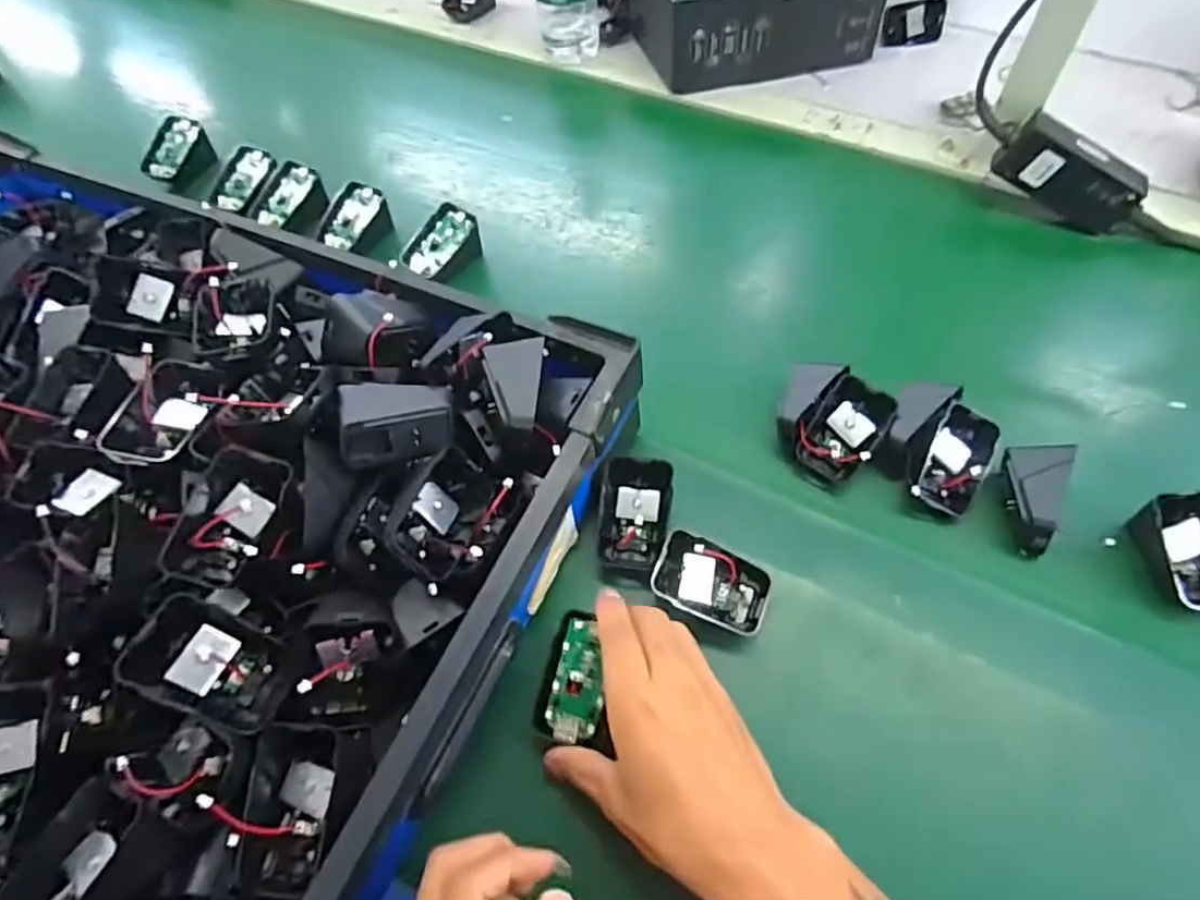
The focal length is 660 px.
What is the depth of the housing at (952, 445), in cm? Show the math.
Edges: (952, 389), (952, 522)
Actual size ≈ 9.0 cm
Size in the image = 522 - 389 = 133 px
Distance from the camera = focal length × actual size / size in the image = 660 × 9.0 / 133 = 44.7 cm
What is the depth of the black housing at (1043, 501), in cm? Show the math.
Edges: (1057, 444), (1030, 559)
Actual size ≈ 7.7 cm
Size in the image = √((1057 - 1030)² + (559 - 444)²) = 118 px
Distance from the camera = focal length × actual size / size in the image = 660 × 7.7 / 118 = 43.1 cm
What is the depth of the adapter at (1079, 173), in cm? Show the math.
Edges: (1008, 139), (1132, 216)
Actual size ≈ 12.4 cm
Size in the image = √((1132 - 1008)² + (216 - 139)²) = 146 px
Distance from the camera = focal length × actual size / size in the image = 660 × 12.4 / 146 = 56.1 cm
